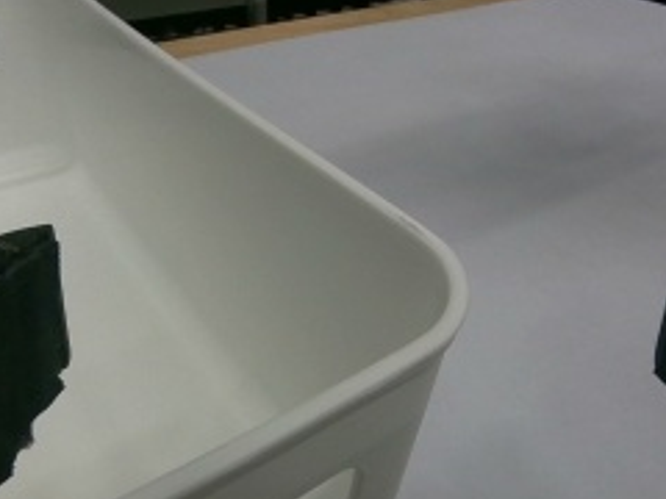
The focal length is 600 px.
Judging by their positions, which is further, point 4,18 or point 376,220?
point 4,18

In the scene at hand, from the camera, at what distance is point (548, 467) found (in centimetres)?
18.7

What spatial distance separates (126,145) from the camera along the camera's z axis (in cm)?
22.6

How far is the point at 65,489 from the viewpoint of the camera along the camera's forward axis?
0.556 feet

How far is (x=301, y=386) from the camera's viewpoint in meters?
0.169

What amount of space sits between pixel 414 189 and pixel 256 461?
245 millimetres

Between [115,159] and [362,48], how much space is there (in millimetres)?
280

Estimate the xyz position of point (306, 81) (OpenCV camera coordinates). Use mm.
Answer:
(-19, -116, 414)

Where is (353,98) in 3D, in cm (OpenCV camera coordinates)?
(1.3, -10.0, 39.6)

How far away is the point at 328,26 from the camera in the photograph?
565 millimetres

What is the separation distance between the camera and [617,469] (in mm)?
188

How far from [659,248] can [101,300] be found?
0.242 m

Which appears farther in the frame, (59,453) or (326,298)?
(59,453)

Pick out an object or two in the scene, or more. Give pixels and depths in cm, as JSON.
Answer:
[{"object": "bin", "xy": [134, 259], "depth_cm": 24.3}]

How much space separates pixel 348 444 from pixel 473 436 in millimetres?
114

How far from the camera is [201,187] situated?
0.181 meters

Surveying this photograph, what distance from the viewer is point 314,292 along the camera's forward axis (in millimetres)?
145

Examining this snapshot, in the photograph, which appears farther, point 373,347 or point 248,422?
point 248,422
